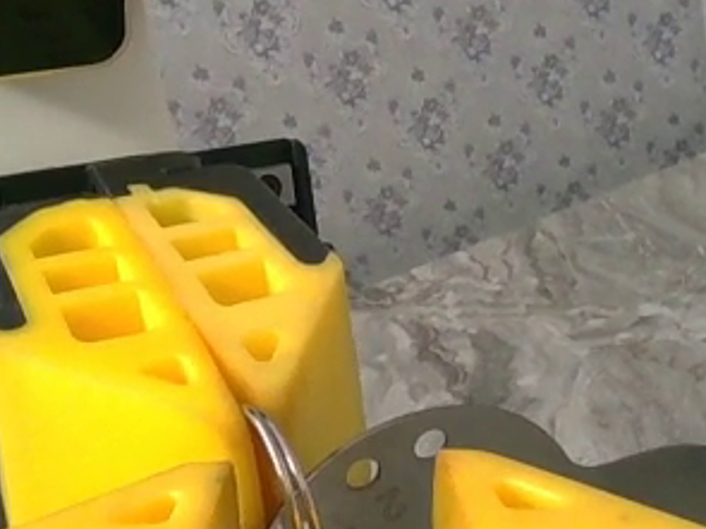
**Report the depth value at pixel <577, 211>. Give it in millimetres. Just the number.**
811

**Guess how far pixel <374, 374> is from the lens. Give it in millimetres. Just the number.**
698

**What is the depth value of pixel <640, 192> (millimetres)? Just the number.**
811

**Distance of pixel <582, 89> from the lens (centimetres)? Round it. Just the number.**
84

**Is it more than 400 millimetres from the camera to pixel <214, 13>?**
yes

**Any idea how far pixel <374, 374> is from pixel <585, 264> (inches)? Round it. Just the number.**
8

